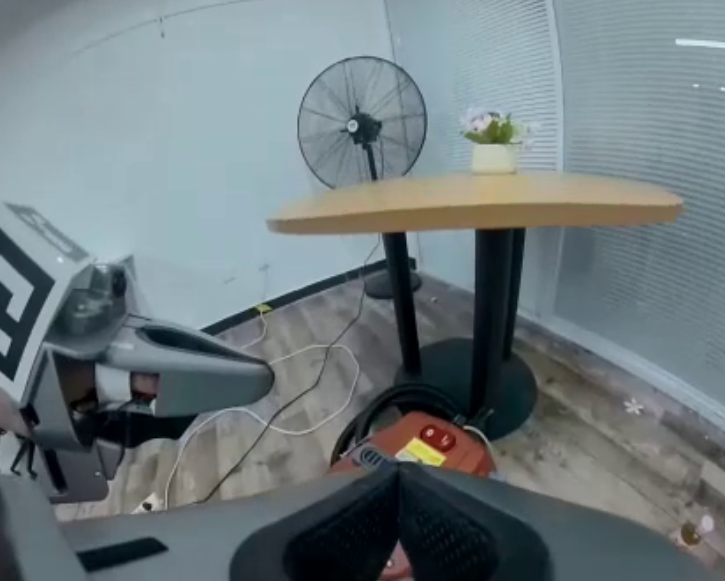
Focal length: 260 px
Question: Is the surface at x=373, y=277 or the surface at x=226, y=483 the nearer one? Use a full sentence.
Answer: Looking at the surface at x=373, y=277 and the surface at x=226, y=483, what sits nearer the lens is the surface at x=226, y=483.

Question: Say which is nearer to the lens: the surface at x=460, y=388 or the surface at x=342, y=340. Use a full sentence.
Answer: In the depth comparison of the surface at x=460, y=388 and the surface at x=342, y=340, the closer one is the surface at x=460, y=388.

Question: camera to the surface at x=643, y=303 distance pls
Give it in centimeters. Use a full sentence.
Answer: The camera's distance to the surface at x=643, y=303 comes out to 68.1 cm.

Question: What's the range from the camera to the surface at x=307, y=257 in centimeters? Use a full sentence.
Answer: Looking through the camera, the surface at x=307, y=257 is about 197.5 cm away.

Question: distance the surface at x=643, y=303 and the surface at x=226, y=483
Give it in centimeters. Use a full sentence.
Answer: Measured point to point, the surface at x=643, y=303 and the surface at x=226, y=483 are 167.6 cm apart.

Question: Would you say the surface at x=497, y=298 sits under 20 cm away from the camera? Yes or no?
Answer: no

